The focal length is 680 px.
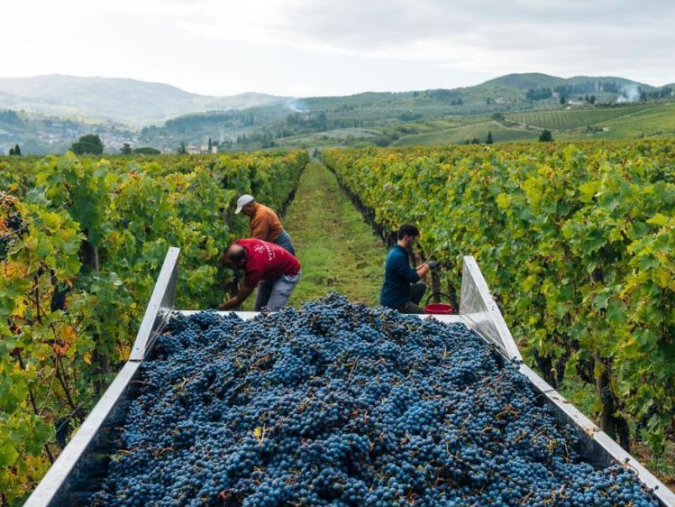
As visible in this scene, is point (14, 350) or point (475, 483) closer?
point (475, 483)

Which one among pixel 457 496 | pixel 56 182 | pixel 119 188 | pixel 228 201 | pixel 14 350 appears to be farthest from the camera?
pixel 228 201

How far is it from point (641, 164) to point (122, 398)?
6.51m

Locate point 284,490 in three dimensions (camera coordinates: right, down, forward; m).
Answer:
(-0.17, 0.80, 2.43)

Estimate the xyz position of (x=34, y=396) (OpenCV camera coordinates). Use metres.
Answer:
(-2.05, 0.96, 5.03)

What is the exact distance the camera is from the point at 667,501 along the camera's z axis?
2.45 m

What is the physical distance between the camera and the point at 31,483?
3931mm

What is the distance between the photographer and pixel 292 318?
3994 mm

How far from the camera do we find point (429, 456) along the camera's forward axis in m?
2.66

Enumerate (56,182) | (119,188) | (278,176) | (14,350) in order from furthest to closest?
(278,176)
(119,188)
(56,182)
(14,350)

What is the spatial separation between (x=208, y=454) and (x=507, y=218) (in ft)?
19.9

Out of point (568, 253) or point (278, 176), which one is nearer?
point (568, 253)

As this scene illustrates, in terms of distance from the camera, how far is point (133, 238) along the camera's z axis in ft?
22.9

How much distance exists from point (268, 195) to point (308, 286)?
731cm

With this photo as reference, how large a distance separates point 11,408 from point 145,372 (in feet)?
2.32

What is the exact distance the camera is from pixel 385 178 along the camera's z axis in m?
18.3

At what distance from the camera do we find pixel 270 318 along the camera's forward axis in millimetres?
4103

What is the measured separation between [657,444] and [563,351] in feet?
7.10

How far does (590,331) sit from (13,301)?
4.45m

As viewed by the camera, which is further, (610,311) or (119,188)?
(119,188)

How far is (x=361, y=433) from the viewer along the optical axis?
108 inches

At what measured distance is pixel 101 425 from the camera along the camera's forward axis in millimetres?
2982

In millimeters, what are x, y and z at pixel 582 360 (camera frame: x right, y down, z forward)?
(2471, 1078, 6749)
